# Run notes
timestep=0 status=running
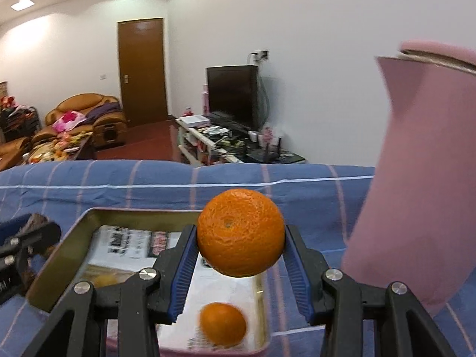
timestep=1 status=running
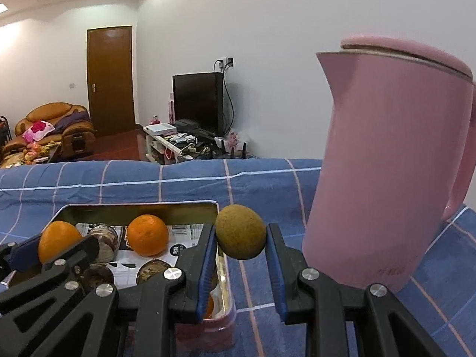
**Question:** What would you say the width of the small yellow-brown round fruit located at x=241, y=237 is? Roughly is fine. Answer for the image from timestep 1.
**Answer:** ~26 millimeters

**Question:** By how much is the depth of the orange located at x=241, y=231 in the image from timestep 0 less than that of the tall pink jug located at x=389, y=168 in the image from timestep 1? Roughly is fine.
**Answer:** 27 millimeters

